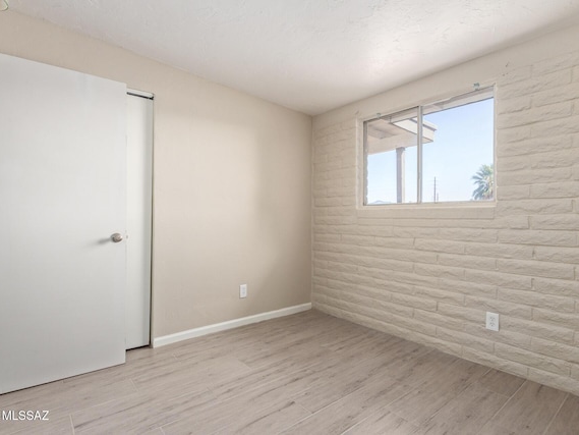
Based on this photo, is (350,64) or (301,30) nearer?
(301,30)

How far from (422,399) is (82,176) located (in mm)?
2600

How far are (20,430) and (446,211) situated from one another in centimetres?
305

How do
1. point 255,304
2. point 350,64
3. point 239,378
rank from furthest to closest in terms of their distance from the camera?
point 255,304 → point 350,64 → point 239,378

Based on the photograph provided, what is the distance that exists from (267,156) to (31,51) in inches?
79.1

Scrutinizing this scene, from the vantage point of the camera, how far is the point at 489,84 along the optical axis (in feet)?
7.61

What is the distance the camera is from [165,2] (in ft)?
5.99

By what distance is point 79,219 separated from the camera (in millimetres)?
2048

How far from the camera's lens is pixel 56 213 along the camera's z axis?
1966mm

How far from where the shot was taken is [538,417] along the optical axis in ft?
5.60

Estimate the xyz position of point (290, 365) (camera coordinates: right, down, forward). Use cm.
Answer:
(1, 109, 227)

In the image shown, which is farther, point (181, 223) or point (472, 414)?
point (181, 223)

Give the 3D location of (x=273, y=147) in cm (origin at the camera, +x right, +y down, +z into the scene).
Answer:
(-18, -77, 337)

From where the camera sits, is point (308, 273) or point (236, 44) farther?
point (308, 273)

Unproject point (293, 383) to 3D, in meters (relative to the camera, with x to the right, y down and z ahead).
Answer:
(0.03, 1.09, 2.01)

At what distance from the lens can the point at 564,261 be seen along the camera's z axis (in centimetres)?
197

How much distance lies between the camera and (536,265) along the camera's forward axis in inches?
81.5

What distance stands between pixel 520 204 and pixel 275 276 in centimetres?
229

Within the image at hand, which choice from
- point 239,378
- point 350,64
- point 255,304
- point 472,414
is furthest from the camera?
point 255,304

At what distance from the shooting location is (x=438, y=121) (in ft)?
8.89

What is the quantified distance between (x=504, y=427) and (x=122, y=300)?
2.48 m

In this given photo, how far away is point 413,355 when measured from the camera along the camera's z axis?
2.47 metres

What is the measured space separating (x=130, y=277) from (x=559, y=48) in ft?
11.3
